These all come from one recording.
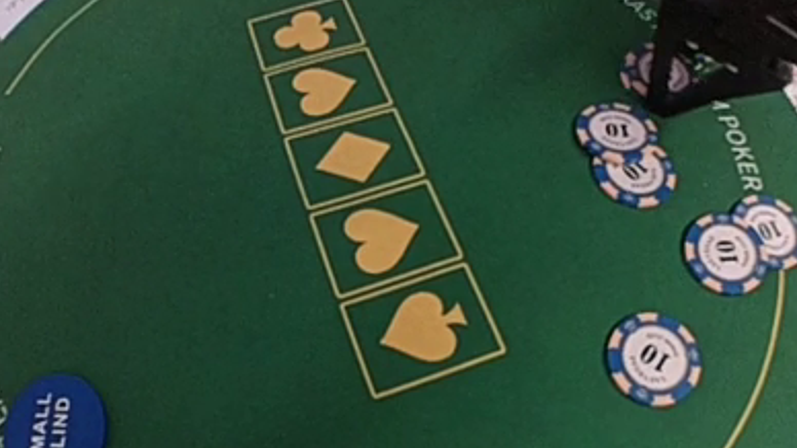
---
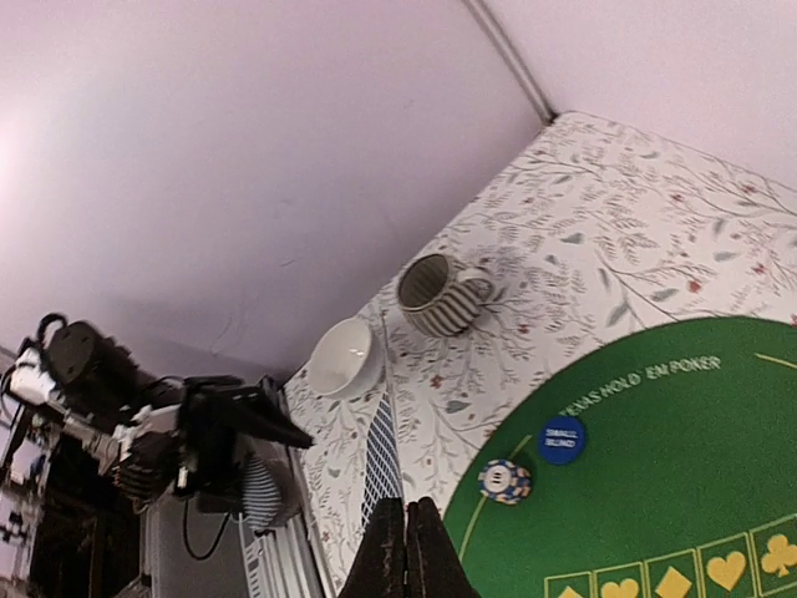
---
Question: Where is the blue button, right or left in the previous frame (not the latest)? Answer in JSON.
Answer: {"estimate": "left"}

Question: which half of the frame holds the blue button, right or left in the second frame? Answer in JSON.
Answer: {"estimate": "right"}

